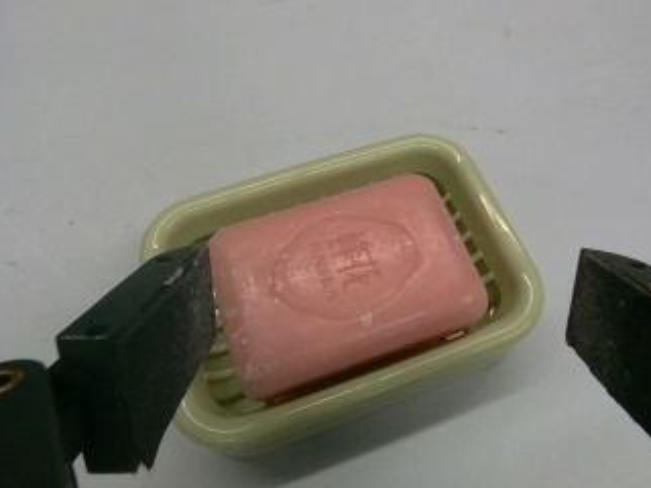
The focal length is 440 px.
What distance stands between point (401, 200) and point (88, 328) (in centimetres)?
9.8

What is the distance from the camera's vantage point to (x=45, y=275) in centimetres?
18.1

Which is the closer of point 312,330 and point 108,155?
point 312,330

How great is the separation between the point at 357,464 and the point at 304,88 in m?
0.170

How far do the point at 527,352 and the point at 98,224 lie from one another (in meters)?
0.180

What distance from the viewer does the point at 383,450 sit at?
0.487 feet

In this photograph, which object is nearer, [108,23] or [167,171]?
[167,171]

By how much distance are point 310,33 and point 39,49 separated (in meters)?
0.142

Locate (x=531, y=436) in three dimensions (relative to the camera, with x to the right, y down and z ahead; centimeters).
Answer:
(7.2, 6.7, 14.8)

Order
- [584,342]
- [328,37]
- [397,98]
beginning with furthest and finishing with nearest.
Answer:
[328,37]
[397,98]
[584,342]

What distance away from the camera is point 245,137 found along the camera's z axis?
0.209 metres

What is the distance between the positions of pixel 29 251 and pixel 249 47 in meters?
0.142

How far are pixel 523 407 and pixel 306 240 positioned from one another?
98mm

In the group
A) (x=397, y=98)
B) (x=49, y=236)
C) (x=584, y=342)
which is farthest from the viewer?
(x=397, y=98)

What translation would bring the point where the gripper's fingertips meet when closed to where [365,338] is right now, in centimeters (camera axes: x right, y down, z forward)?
(-0.4, 1.9, 1.1)

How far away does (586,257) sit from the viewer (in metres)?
0.083

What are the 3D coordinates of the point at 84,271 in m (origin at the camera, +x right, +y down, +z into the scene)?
(-0.096, 0.011, 0.181)

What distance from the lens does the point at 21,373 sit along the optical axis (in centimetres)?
6.4

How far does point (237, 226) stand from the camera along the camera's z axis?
5.44 inches

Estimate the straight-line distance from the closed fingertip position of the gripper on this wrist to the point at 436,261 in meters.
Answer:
0.025

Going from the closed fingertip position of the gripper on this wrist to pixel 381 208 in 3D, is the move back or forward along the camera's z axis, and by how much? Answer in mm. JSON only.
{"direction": "forward", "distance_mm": 25}

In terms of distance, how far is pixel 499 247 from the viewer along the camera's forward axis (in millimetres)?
147

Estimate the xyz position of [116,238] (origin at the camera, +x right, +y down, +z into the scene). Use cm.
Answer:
(-8.6, -0.2, 18.7)

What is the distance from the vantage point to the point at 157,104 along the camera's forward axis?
0.219m

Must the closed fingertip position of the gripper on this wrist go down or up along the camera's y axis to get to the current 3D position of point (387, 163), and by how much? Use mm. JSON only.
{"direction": "up", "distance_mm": 38}

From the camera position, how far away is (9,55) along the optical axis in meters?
0.236

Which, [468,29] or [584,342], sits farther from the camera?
[468,29]
